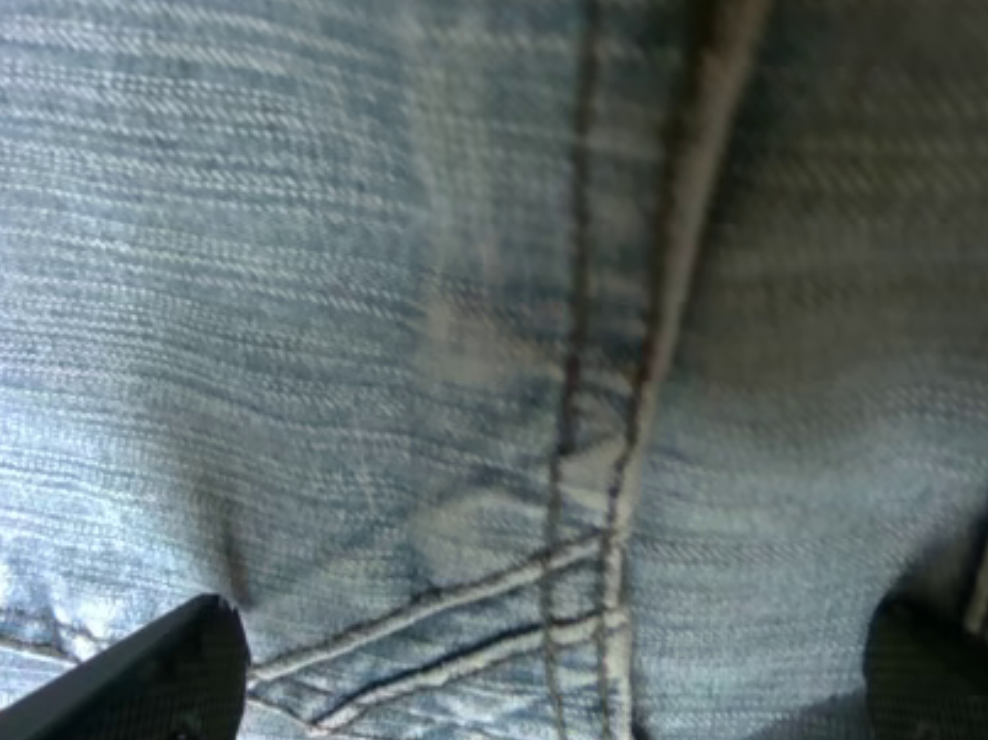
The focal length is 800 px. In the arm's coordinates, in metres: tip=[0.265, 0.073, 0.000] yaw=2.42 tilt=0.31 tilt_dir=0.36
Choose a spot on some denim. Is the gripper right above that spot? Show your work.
Denim: at (566, 291)
Spot straight below the gripper: (559, 608)
Error right in the picture: about -0.001 m
Error up in the picture: about 0.045 m
Picture right, in the arm's axes = (cos(yaw), sin(yaw)) = (cos(2.42), sin(2.42)) = (-0.751, 0.661)
Picture up, in the arm's axes = (-sin(yaw), cos(yaw)) = (-0.661, -0.751)
Move = error right * picture right + error up * picture up = -0.001 * (-0.751, 0.661) + 0.045 * (-0.661, -0.751) = (-0.029, -0.034) m
Target = tip + move = (0.265, 0.073) + (-0.029, -0.034) = (0.236, 0.039) m
Distance to move = sqrt((-0.029)^2 + (-0.034)^2) = 0.045 m
Lined up (within 0.02 m)? 0.045 >= 0.02, so no
